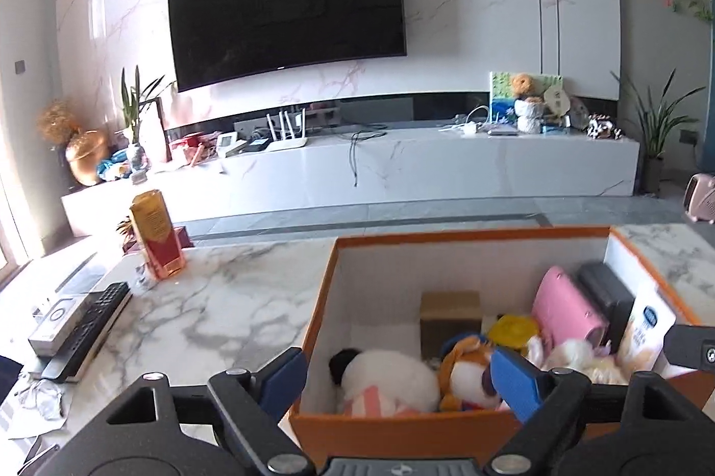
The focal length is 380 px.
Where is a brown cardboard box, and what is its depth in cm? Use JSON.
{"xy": [446, 314], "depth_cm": 34.5}
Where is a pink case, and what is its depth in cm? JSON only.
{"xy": [565, 316], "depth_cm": 33.0}
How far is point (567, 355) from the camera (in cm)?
26.5
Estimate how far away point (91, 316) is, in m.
0.423
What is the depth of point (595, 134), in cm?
169.8
